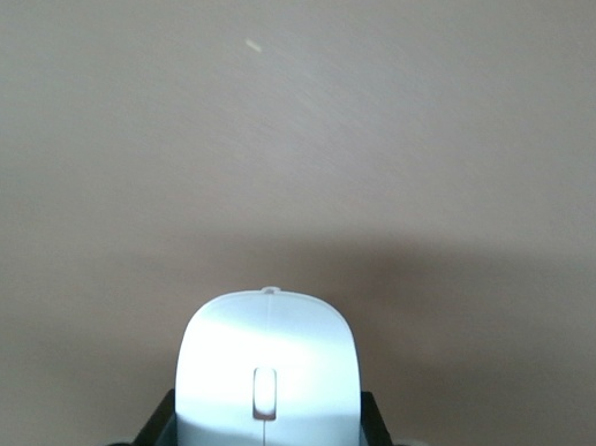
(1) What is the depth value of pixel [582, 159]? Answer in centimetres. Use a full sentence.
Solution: Along the camera's viewing axis, pixel [582, 159] is 20.7 centimetres out.
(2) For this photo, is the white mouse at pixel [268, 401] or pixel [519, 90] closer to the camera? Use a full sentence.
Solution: Comparing the white mouse at pixel [268, 401] with pixel [519, 90], the nearer to the camera is the white mouse at pixel [268, 401].
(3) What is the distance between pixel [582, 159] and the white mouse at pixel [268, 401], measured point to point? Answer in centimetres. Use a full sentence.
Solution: The segment joining pixel [582, 159] and the white mouse at pixel [268, 401] has a length of 18.0 centimetres.
